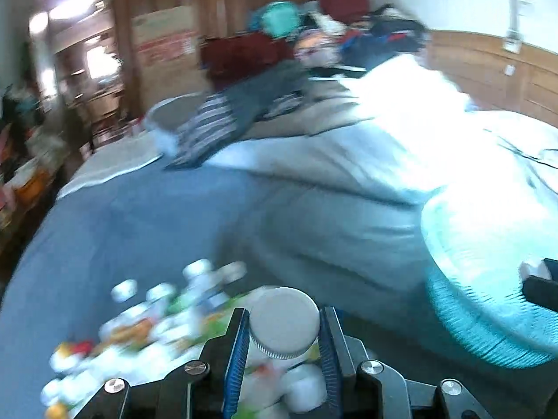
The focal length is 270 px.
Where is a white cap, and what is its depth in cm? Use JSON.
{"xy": [283, 317], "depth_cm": 11.2}
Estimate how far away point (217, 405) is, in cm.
6.5
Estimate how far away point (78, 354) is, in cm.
28.3
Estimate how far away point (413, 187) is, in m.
0.547
